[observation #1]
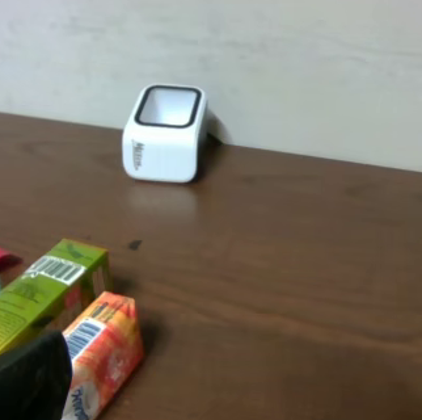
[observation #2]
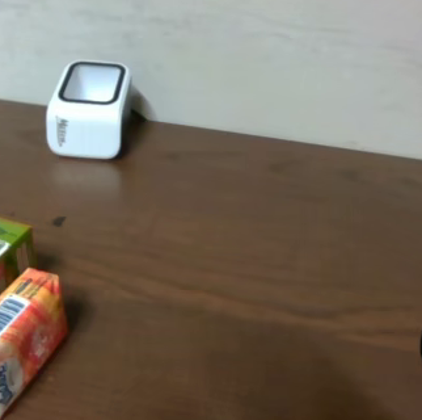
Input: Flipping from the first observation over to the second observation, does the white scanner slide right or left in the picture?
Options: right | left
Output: left
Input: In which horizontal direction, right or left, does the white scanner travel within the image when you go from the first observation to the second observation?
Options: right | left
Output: left
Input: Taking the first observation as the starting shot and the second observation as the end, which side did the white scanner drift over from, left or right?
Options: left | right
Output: right
